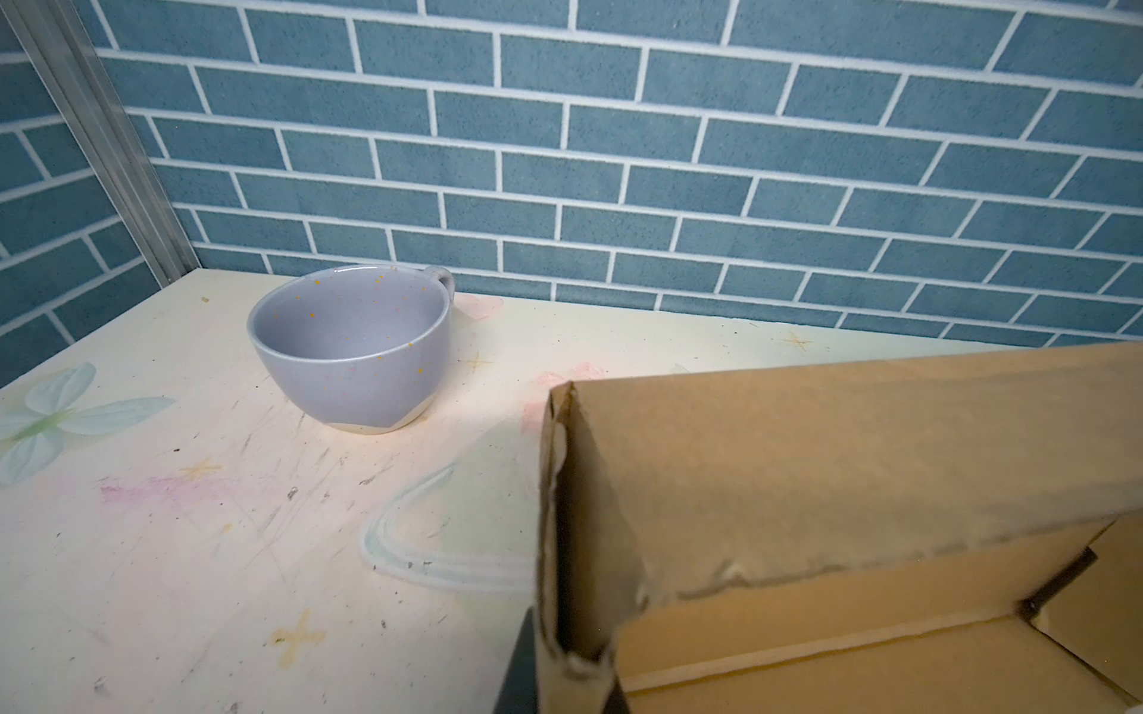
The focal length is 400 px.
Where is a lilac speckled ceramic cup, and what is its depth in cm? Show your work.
Position in the image: (347, 331)
Opposite edges: (345, 429), (352, 265)
Span in pixels = sqrt((352 - 345)**2 + (429 - 265)**2) = 164 px
True span ~ 12.3 cm
Distance from the camera = focal length * true span / span in pixels = 400 * 12.3 / 164 = 30.0 cm
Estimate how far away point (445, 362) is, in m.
0.287
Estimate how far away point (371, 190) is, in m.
0.423
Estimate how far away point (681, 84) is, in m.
0.350
